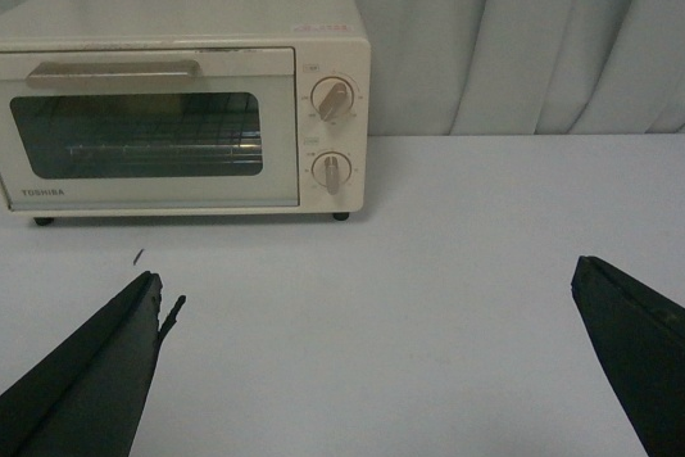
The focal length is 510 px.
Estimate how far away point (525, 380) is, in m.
0.359
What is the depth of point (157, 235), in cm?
50.7
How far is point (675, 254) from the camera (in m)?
0.475
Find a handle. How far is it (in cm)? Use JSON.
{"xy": [53, 76], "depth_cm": 38.2}
